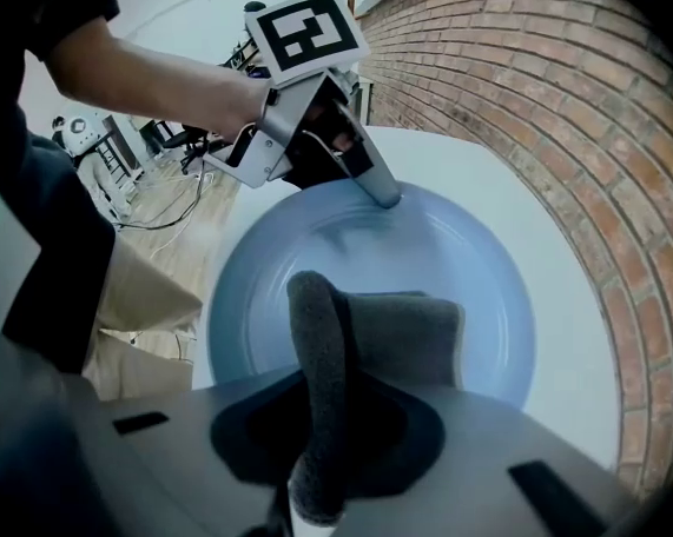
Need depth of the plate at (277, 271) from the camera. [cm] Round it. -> 15
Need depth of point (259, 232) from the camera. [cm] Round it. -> 14
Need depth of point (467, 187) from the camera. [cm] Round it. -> 26
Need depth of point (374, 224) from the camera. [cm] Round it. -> 18
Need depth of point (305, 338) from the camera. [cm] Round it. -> 9
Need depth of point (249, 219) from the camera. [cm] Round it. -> 20
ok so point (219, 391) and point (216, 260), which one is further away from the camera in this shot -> point (216, 260)
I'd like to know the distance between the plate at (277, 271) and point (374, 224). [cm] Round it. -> 11
